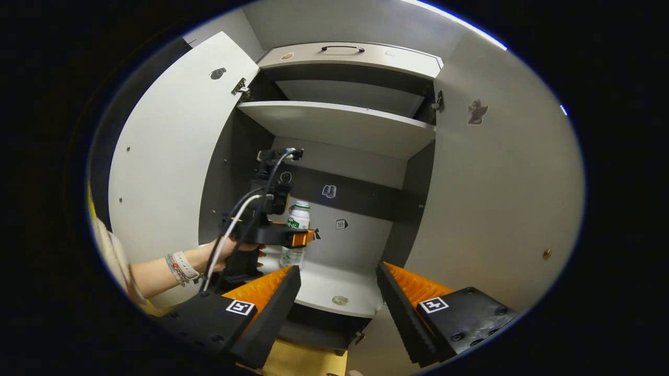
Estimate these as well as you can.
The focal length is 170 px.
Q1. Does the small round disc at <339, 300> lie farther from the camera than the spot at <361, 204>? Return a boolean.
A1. False

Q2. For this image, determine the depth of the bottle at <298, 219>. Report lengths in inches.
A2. 12.5 inches

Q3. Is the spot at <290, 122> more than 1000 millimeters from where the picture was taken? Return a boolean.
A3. False

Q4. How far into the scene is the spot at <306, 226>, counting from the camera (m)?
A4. 0.323 meters

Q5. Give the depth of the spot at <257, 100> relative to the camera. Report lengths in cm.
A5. 39.2 centimeters

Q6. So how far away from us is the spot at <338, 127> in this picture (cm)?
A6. 39.1 centimeters

